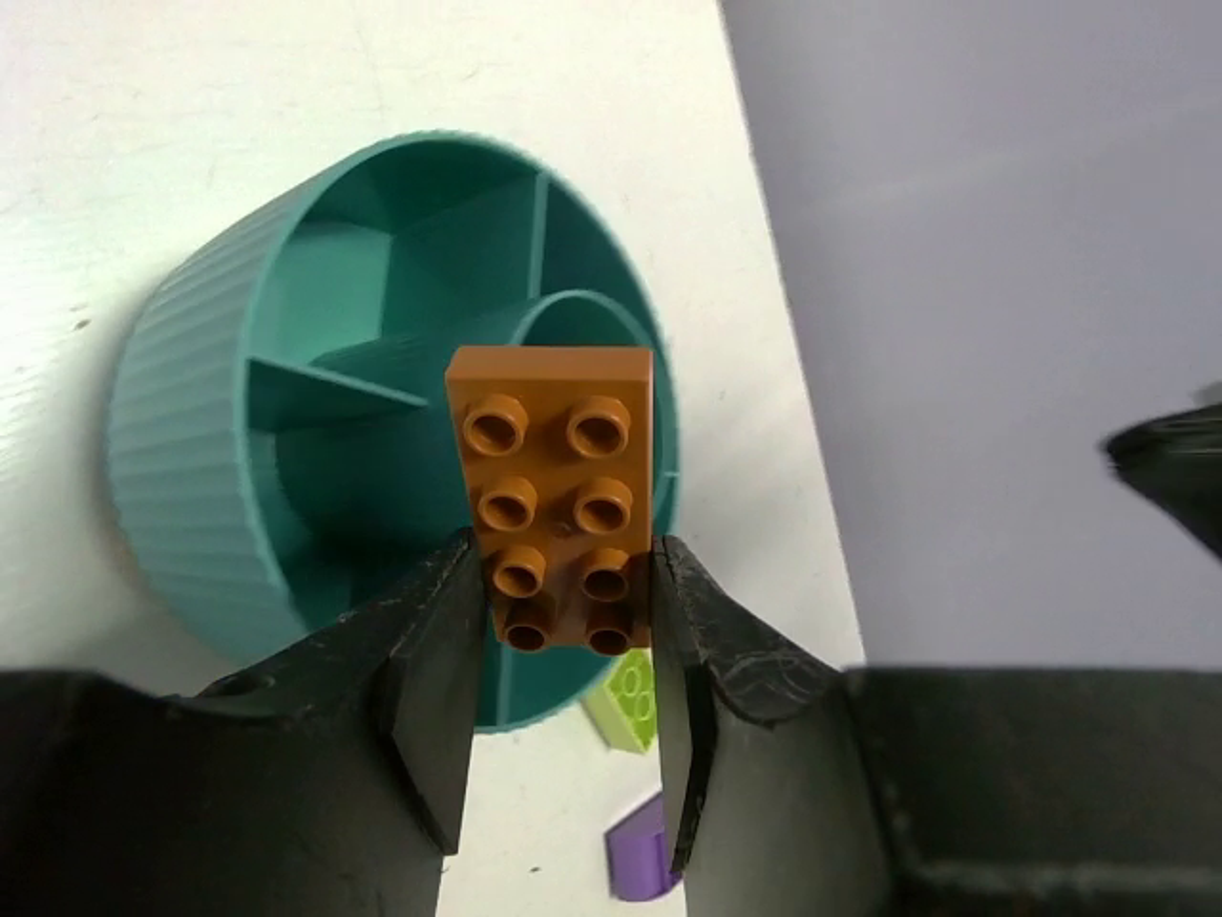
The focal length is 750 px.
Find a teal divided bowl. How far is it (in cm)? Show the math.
Position in the image: (281, 453)
Endpoints: (107, 469), (643, 298)
Apparent size = sqrt((643 - 107)**2 + (469 - 298)**2) = 563 px
Actual size ~ 15.4 cm
Depth = focal length * actual size / apparent size = 750 * 15.4 / 563 = 20.5 cm
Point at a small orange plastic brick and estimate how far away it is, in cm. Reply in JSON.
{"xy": [554, 421], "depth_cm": 11.7}
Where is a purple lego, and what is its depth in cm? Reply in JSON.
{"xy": [638, 860], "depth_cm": 34.8}
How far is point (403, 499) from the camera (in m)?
0.180
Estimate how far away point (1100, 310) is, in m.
0.492
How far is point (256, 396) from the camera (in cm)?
16.7
